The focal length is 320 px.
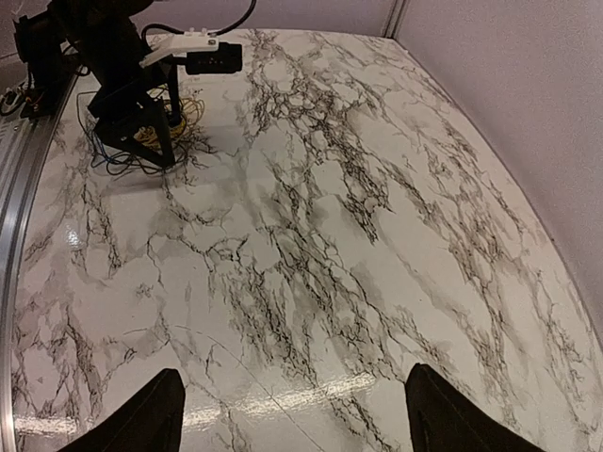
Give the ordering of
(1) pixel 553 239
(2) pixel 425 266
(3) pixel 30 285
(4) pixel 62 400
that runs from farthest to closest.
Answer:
(1) pixel 553 239 > (2) pixel 425 266 > (3) pixel 30 285 > (4) pixel 62 400

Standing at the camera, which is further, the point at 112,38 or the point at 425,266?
the point at 425,266

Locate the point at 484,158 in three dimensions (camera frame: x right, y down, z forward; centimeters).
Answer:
(32.3, -10.9, 47.8)

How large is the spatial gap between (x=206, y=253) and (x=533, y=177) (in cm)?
52.5

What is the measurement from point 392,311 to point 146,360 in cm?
23.1

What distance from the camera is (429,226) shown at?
370 mm

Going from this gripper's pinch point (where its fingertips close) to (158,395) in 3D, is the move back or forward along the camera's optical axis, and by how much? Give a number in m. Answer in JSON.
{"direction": "back", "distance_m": 0.018}

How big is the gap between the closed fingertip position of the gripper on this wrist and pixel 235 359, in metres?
0.178

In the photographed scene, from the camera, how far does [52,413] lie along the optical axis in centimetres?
19.0

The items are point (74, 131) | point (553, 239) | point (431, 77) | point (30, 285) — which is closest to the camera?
point (30, 285)

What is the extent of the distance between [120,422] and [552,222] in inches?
23.35

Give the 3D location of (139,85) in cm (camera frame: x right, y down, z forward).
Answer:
(-13.3, -11.9, 24.3)

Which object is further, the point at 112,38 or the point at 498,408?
the point at 498,408

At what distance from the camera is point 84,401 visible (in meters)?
0.204

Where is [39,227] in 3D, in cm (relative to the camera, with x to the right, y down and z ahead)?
(-28.2, 0.4, 28.4)

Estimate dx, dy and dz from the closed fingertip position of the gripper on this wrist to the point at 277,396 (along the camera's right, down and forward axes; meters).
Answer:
(-0.014, 0.090, 0.147)

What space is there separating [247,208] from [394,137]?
0.256m

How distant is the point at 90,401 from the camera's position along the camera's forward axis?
0.676 ft

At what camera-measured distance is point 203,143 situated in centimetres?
38.9

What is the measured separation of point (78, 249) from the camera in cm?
28.1

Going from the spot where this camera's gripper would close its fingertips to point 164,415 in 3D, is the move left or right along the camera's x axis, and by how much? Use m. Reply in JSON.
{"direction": "left", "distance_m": 0.039}

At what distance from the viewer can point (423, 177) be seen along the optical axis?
419 millimetres

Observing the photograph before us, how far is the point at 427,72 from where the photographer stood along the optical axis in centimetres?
62.9

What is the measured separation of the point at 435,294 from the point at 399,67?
50.9 centimetres

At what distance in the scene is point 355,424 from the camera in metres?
0.235

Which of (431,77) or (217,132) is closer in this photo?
(217,132)

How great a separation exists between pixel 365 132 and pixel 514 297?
30.5 centimetres
